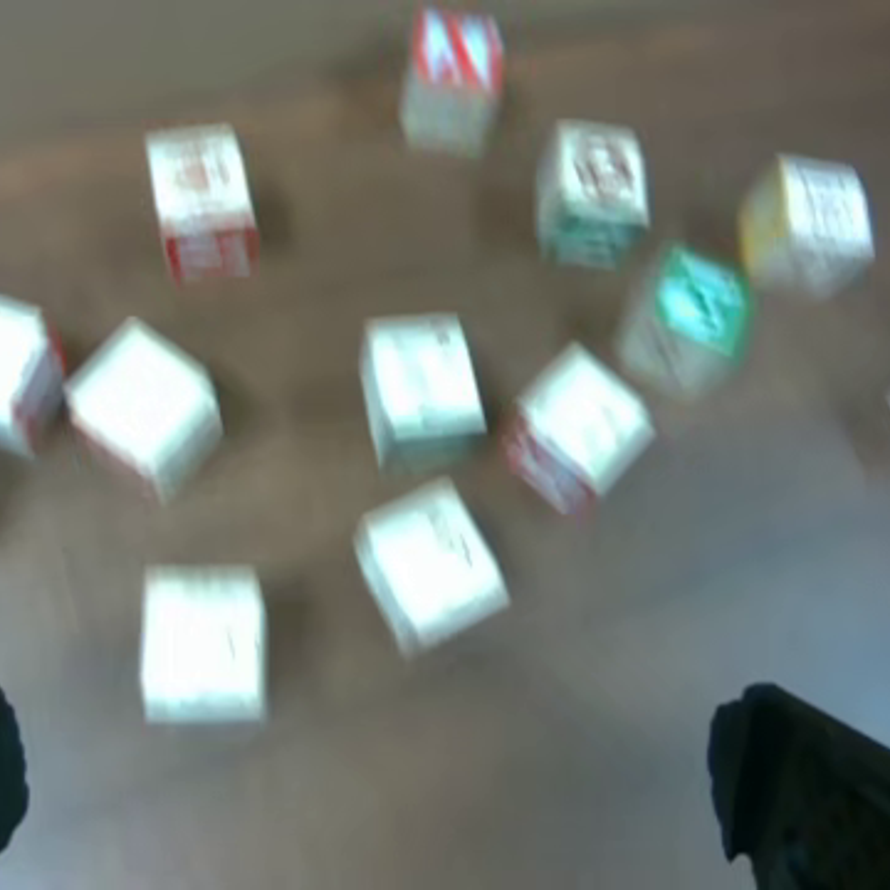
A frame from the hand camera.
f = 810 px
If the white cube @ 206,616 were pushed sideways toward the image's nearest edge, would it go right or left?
left
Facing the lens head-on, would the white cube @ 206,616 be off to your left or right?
right
